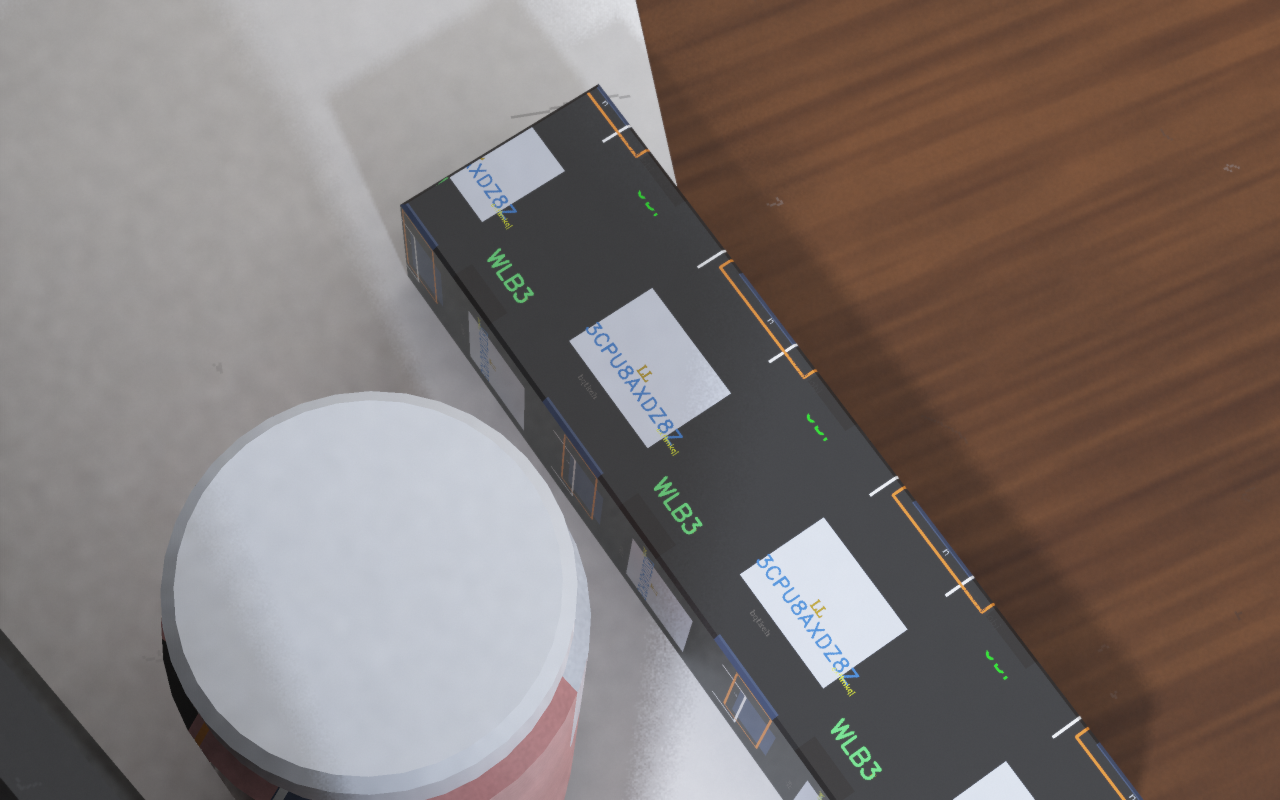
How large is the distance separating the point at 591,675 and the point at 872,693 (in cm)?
6.0

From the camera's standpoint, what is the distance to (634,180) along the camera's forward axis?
16.85 inches

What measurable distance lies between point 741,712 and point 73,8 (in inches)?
7.81

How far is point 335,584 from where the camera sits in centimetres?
30.9

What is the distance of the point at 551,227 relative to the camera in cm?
42.4

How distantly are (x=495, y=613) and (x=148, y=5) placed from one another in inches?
8.42

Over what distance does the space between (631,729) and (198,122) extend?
150 millimetres

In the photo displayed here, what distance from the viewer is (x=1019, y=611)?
1.460ft

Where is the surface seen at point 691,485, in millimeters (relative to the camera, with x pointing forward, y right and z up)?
(410, 9, -15)

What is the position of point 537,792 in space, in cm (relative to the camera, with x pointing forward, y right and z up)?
(35.3, -1.6, -5.9)

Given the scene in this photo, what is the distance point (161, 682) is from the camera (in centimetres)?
43.0

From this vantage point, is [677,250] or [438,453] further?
[677,250]

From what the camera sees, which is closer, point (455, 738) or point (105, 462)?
point (455, 738)

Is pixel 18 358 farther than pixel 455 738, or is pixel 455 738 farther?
pixel 18 358

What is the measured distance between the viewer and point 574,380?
415 mm

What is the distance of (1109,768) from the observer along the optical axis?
39.7 cm

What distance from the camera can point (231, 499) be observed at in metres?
0.312
